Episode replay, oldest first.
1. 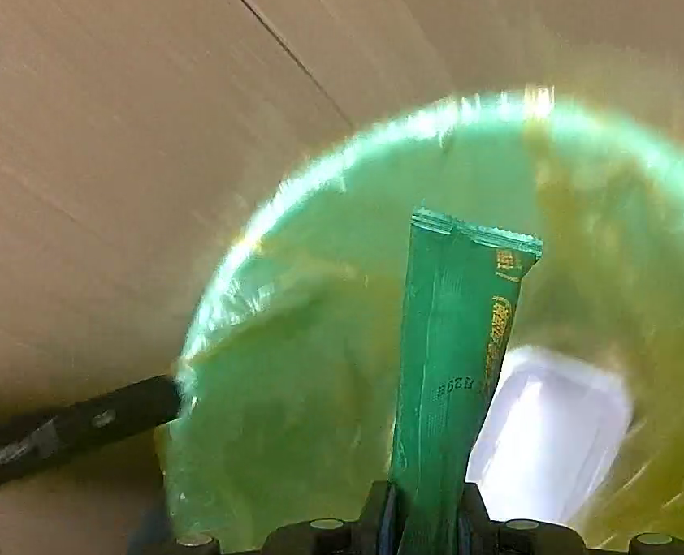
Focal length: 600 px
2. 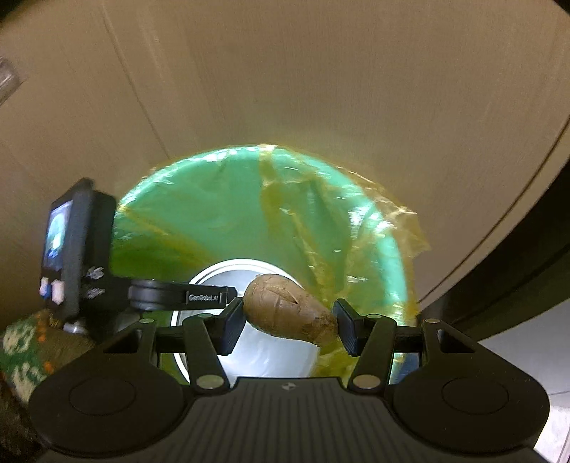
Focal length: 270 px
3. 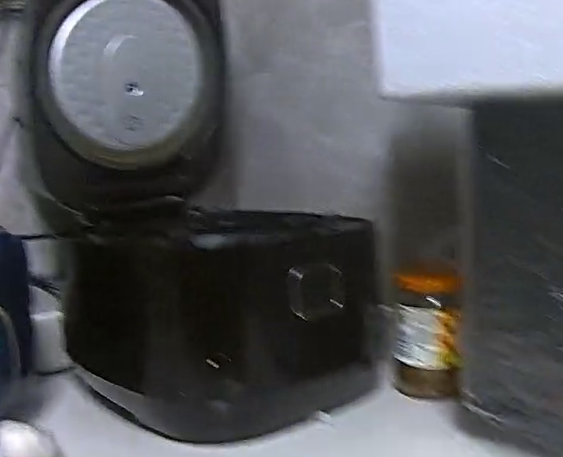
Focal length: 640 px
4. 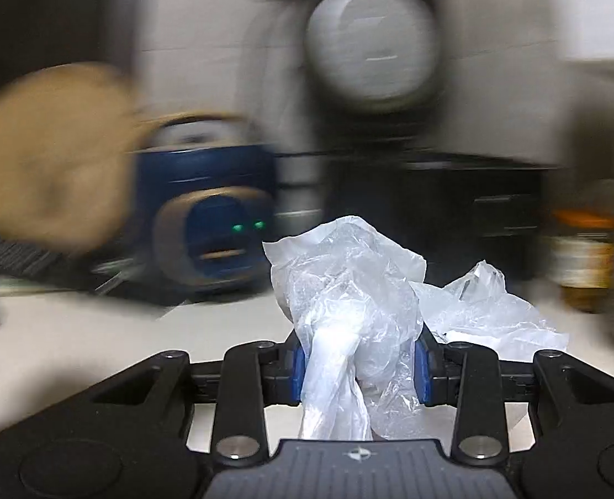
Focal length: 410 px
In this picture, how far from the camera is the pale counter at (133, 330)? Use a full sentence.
The image puts the pale counter at (133, 330) at a depth of 0.411 metres.

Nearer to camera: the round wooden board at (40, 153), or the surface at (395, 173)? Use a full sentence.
Comparing the round wooden board at (40, 153) with the surface at (395, 173), the nearer to the camera is the surface at (395, 173).

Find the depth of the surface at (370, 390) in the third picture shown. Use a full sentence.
The range from the camera to the surface at (370, 390) in the third picture shown is 0.610 metres.

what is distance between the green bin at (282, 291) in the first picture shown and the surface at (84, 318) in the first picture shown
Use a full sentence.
The green bin at (282, 291) in the first picture shown and the surface at (84, 318) in the first picture shown sit about 0.117 metres from each other.

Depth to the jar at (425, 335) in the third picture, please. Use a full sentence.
The image puts the jar at (425, 335) in the third picture at a depth of 0.571 metres.

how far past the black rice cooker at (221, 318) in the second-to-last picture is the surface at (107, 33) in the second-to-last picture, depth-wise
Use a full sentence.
The front-to-back separation from the black rice cooker at (221, 318) in the second-to-last picture back to the surface at (107, 33) in the second-to-last picture is 0.215 metres.

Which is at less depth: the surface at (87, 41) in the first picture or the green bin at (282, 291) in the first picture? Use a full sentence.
From the camera's viewpoint, the closer of the surface at (87, 41) in the first picture and the green bin at (282, 291) in the first picture is the surface at (87, 41) in the first picture.

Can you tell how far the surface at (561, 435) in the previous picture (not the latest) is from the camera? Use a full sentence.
The range from the camera to the surface at (561, 435) in the previous picture (not the latest) is 0.410 metres.

